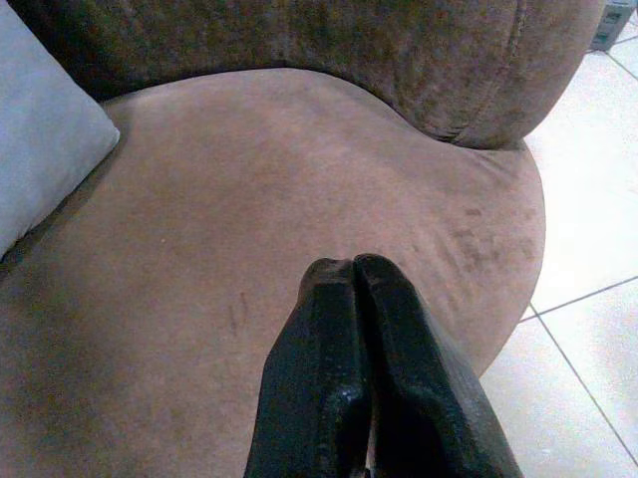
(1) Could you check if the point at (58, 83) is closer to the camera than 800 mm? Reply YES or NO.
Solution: YES.
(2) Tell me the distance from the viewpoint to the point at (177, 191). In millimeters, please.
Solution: 422 mm.
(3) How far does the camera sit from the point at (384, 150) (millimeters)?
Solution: 441 mm.
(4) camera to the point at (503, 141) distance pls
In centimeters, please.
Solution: 44.0 cm.
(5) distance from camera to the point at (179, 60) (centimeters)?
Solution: 52.8 cm.
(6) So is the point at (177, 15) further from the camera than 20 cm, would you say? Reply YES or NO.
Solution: YES.
